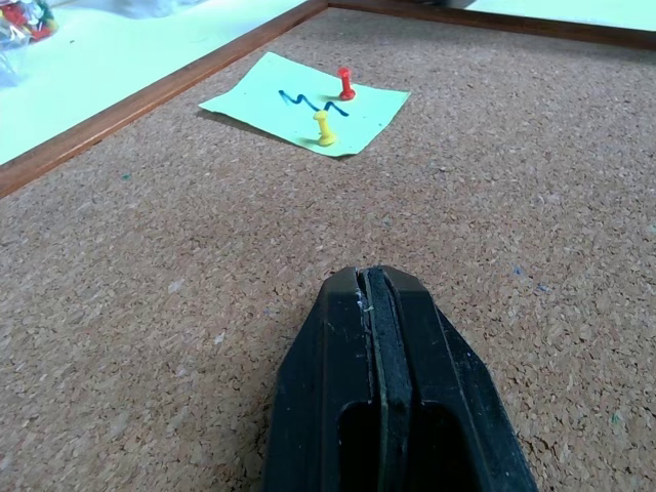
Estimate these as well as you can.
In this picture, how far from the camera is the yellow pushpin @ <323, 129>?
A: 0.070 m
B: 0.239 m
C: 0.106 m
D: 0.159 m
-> D
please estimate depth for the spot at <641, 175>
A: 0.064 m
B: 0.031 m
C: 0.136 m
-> C
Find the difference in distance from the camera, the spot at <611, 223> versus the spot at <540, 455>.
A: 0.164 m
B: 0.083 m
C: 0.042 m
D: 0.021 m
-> C
